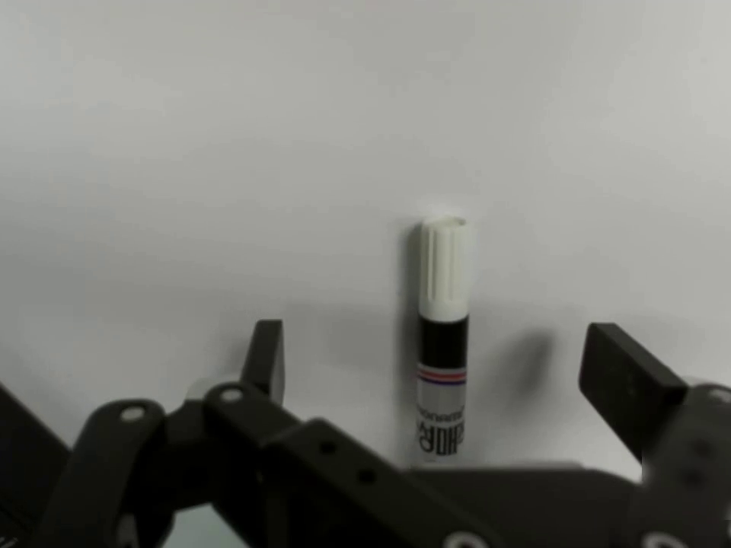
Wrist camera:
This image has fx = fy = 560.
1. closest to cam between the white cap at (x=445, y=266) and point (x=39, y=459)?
In the comparison between the white cap at (x=445, y=266) and point (x=39, y=459), the closer to the camera is the white cap at (x=445, y=266).
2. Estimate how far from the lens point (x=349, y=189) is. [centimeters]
Relative to the camera, point (x=349, y=189) sits at a depth of 16.3 cm.
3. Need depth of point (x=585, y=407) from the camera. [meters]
From the viewpoint of this photo, point (x=585, y=407) is 0.192 m away.
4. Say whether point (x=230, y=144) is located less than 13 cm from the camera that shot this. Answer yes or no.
No.
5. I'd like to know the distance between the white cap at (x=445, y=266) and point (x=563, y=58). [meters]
The 3D distance between the white cap at (x=445, y=266) and point (x=563, y=58) comes to 0.062 m.
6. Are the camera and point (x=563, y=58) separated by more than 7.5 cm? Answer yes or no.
Yes.
